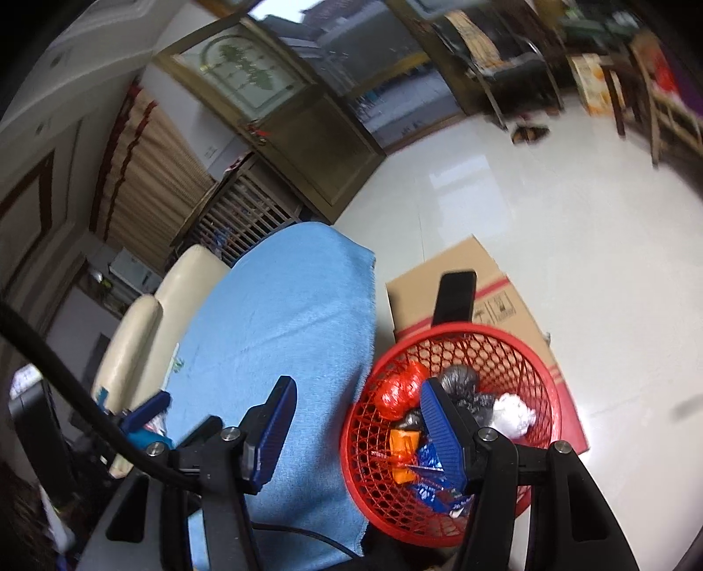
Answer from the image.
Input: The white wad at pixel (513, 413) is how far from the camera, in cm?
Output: The camera is 25.9 centimetres from the white wad at pixel (513, 413).
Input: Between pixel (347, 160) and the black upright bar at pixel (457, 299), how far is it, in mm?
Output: About 2064 millimetres, straight-line.
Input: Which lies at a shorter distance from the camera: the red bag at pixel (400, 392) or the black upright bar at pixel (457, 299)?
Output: The red bag is the nearer one.
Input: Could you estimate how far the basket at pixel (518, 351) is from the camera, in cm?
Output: Around 23.7 centimetres.
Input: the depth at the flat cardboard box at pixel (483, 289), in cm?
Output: Approximately 45.6 centimetres.
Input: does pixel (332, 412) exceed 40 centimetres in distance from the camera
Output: No.
